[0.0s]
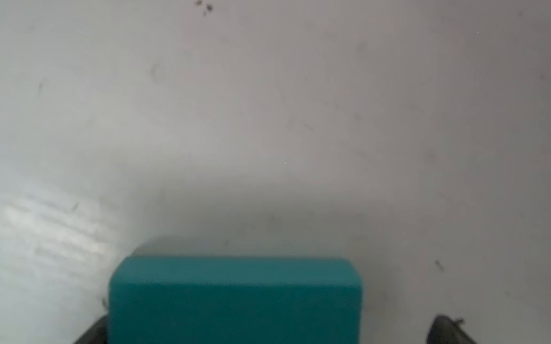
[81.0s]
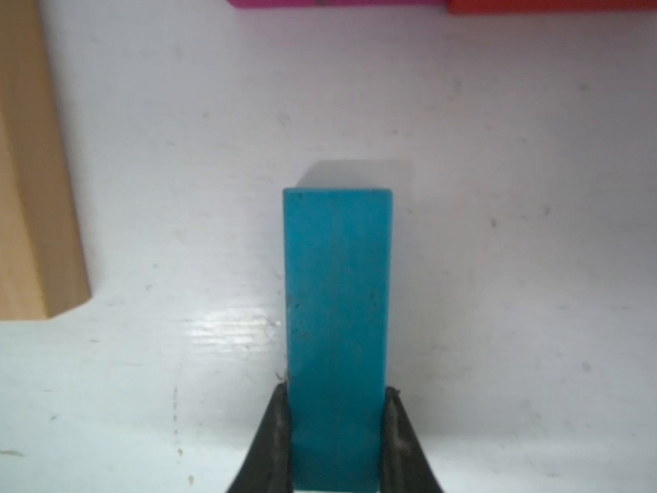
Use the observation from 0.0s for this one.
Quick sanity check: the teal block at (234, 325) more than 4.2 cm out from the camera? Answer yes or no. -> yes
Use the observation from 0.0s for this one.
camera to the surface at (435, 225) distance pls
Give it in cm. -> About 10.7 cm from the camera.
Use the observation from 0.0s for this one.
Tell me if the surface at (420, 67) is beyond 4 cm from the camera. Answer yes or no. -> yes
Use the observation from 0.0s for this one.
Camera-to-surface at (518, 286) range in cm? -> That's 11.5 cm.
